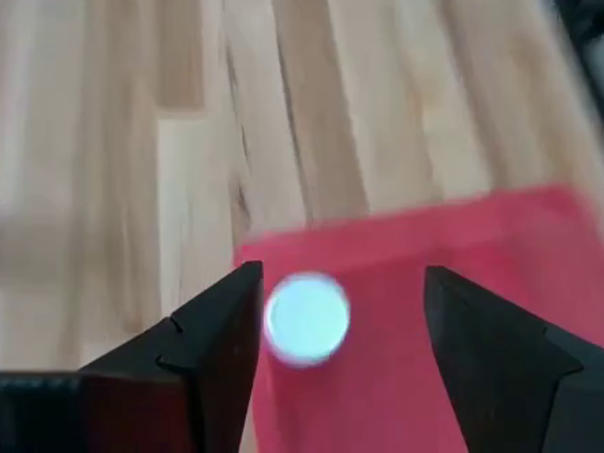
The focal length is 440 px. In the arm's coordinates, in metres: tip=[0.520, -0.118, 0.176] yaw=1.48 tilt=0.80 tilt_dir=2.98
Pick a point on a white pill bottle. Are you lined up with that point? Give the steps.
White pill bottle: at (308, 318)
Spot straight below the gripper: (322, 346)
Offset right in the picture ≈ -0.006 m
Offset up in the picture ≈ 0.011 m
Picture right, in the arm's axes = (cos(yaw), sin(yaw)) = (cos(1.48), sin(1.48)) = (0.091, 0.996)
Picture up, in the arm's axes = (-sin(yaw), cos(yaw)) = (-0.996, 0.091)
Move = offset right · picture right + offset up · picture up = -0.006 · (0.091, 0.996) + 0.011 · (-0.996, 0.091) = (-0.012, -0.005) m
Goal = tip + move = (0.520, -0.118) + (-0.012, -0.005) = (0.508, -0.123) m
Length of the move = √((-0.012)² + (-0.005)²) = 0.013 m
Lined up (within 0.02 m)? 0.013 < 0.02, so yes
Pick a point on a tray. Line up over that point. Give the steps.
Tray: at (513, 247)
Spot straight below the gripper: (322, 346)
Offset right in the picture ≈ 0.131 m
Offset up in the picture ≈ 0.072 m
Picture right, in the arm's axes = (cos(yaw), sin(yaw)) = (cos(1.48), sin(1.48)) = (0.091, 0.996)
Picture up, in the arm's axes = (-sin(yaw), cos(yaw)) = (-0.996, 0.091)
Move = offset right · picture right + offset up · picture up = 0.131 · (0.091, 0.996) + 0.072 · (-0.996, 0.091) = (-0.060, 0.137) m
Goal = tip + move = (0.520, -0.118) + (-0.060, 0.137) = (0.460, 0.019) m
Length of the move = √((-0.060)² + 0.137²) = 0.150 m
Lined up before moving (within 0.02 m)? 0.150 ≥ 0.02, so no
